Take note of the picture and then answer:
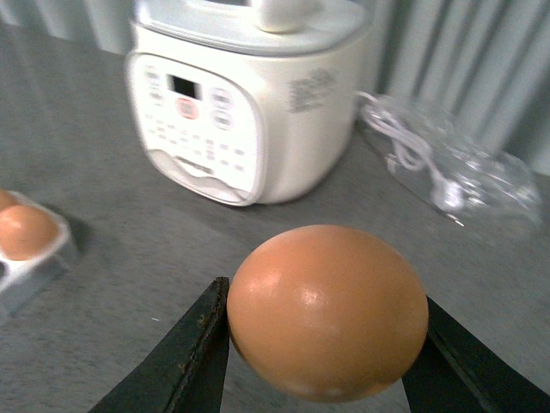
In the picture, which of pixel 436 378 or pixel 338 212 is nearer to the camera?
pixel 436 378

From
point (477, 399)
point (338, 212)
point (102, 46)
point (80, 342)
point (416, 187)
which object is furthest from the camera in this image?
point (102, 46)

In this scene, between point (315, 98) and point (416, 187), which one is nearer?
point (315, 98)

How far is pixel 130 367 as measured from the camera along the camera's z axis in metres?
0.244

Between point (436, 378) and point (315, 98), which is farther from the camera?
point (315, 98)

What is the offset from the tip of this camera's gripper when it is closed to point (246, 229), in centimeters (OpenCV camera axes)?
(-3.8, -0.4, 24.5)

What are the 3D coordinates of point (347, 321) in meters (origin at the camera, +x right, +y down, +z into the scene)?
(0.014, 0.022, 0.068)

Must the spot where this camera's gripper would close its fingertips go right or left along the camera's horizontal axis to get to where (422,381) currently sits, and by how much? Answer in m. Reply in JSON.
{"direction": "right", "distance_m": 0.026}

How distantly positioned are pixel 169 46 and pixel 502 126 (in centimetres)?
40.8

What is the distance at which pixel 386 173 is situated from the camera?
0.425 m

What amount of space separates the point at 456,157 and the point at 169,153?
1.022ft

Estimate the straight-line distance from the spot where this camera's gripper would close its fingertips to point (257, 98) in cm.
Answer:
18.8

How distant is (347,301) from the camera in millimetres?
69

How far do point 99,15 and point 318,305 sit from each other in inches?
29.98

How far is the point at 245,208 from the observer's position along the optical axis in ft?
1.205

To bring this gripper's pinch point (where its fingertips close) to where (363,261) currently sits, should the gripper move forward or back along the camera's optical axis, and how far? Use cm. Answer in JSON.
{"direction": "back", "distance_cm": 2.6}

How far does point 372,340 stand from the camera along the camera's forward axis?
6.7cm

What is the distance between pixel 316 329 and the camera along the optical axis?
0.068 meters

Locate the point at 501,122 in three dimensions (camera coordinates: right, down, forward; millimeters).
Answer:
(287, -112, 431)

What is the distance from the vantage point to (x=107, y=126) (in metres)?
0.473

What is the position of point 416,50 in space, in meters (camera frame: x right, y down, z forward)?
(0.178, -0.203, 0.430)

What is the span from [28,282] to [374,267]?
0.295 meters

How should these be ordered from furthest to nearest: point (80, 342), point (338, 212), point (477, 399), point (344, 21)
point (338, 212) → point (344, 21) → point (80, 342) → point (477, 399)

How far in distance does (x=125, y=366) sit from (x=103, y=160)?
26.6cm

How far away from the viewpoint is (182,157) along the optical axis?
1.083 feet

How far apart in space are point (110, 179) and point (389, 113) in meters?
0.362

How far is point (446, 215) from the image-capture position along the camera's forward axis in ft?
1.228
